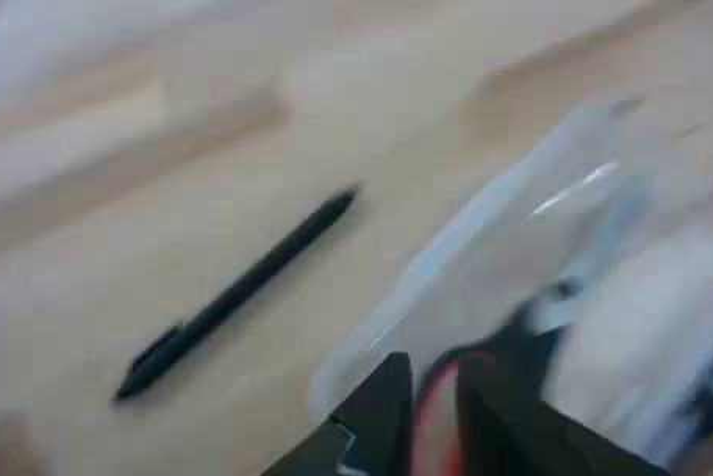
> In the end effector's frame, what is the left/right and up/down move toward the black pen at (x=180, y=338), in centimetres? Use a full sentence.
The alignment correction needed for the black pen at (x=180, y=338) in the tool frame is 10.8 cm to the left and 4.8 cm down.
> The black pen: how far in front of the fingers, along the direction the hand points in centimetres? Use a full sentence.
For the fingertips to be even with the black pen, the arm must advance 11.8 cm.
